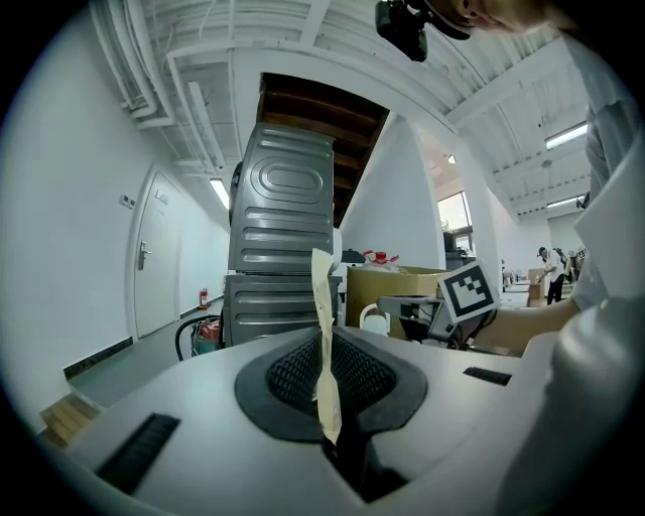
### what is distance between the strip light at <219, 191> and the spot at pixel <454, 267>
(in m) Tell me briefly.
Going straight from the strip light at <219, 191> to the spot at pixel <454, 267> covers 3.572 metres.

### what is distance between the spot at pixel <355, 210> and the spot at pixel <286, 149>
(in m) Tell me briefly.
Going straight from the spot at pixel <355, 210> to the spot at pixel <286, 149> covers 1.623 metres.

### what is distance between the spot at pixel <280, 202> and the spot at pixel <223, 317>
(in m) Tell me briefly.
Going straight from the spot at pixel <280, 202> to the spot at pixel <223, 317> covers 0.593 metres.

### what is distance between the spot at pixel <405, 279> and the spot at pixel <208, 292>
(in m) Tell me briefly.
Going straight from the spot at pixel <405, 279> to the spot at pixel <208, 292> covers 4.194 metres.

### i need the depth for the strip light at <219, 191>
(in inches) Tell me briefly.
Looking through the camera, the strip light at <219, 191> is about 91.6 inches away.

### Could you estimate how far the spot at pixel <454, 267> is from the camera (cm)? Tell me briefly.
In camera coordinates, the spot at pixel <454, 267> has a depth of 119.3 centimetres.

